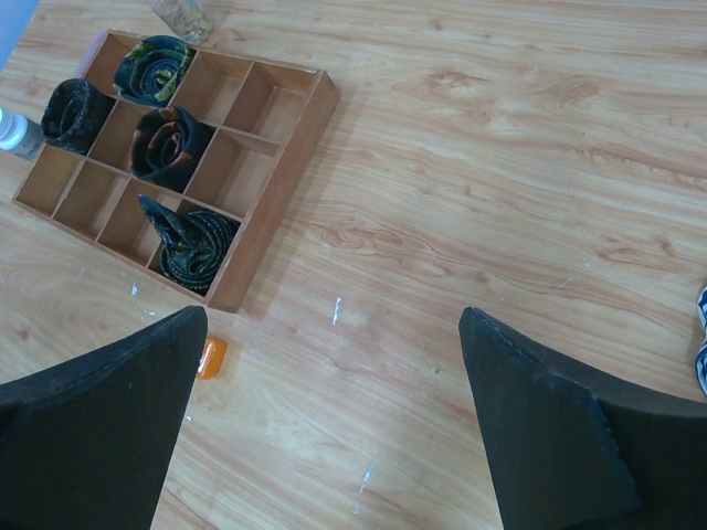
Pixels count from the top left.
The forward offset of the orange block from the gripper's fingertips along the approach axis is 0.126 metres.
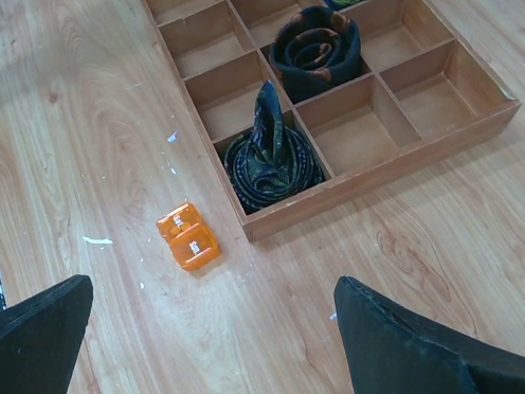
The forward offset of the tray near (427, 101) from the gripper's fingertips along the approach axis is 0.285 metres.
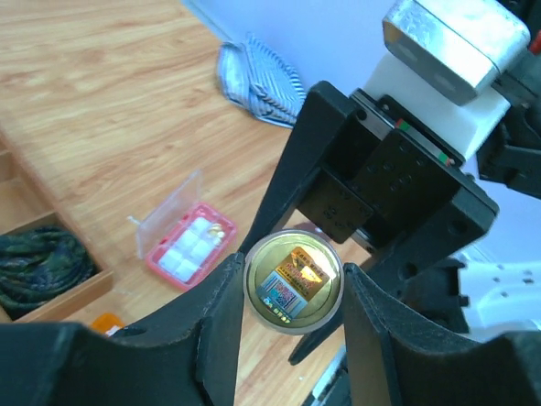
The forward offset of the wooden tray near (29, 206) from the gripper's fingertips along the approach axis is 0.177 metres.
